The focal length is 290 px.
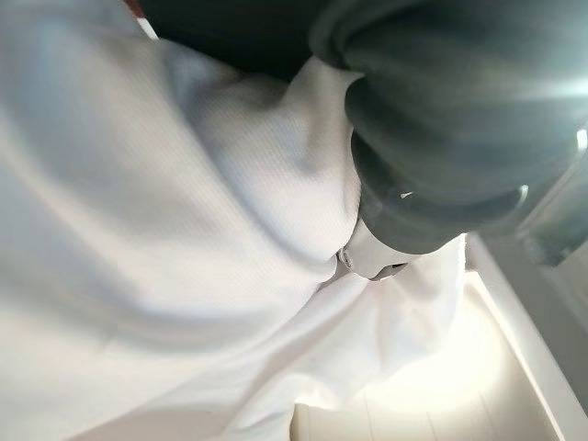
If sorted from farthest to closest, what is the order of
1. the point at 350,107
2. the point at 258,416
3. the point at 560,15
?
the point at 258,416
the point at 350,107
the point at 560,15

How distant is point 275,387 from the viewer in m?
0.12

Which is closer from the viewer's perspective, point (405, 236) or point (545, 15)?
point (545, 15)

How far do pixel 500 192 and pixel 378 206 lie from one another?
2.3 cm

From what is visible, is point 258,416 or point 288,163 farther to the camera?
point 258,416

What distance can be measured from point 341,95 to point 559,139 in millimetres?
41

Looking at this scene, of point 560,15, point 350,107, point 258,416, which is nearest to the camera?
point 560,15

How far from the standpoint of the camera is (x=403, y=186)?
6.1 cm

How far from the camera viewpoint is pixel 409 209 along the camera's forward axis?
6.5 cm

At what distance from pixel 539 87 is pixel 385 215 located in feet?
0.11

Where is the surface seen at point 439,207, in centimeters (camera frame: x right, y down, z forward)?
(3.0, -0.6, 6.3)

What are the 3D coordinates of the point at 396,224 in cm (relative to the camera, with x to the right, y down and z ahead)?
(2.3, -0.3, 6.8)

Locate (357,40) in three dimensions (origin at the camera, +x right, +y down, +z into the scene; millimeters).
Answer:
(9, -31, 45)

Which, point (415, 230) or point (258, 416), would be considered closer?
point (415, 230)

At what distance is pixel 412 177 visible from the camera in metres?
0.06

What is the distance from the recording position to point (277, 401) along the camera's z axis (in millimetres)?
125

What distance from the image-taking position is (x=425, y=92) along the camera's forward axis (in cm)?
4.5

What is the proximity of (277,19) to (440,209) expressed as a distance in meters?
0.07

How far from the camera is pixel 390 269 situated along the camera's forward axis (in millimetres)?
89

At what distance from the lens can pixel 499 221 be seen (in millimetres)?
65

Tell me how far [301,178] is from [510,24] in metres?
0.04

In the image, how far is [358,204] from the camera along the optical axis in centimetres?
6.9
